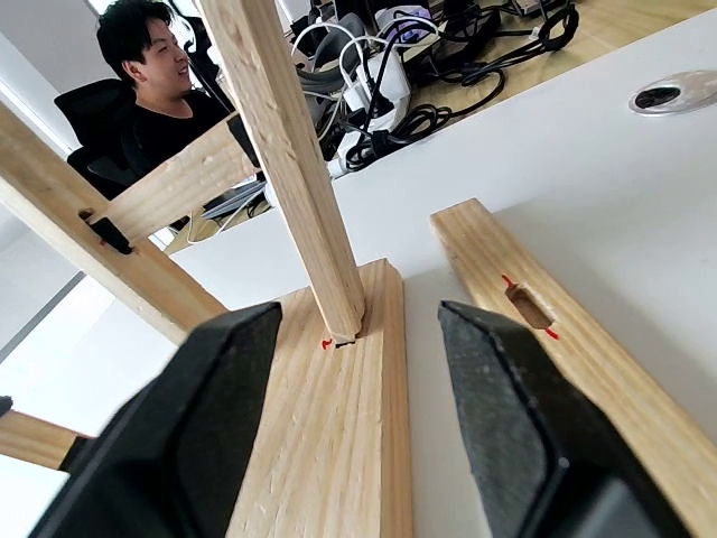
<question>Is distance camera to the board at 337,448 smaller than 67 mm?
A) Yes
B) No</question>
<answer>B</answer>
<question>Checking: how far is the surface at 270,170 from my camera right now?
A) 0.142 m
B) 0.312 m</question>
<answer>A</answer>
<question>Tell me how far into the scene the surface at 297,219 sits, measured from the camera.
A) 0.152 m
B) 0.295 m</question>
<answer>A</answer>
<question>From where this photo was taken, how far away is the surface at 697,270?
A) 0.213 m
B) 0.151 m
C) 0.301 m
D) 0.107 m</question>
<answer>B</answer>
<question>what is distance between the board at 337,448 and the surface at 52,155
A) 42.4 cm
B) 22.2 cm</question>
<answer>B</answer>
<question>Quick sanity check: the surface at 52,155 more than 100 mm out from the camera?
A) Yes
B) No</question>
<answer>A</answer>
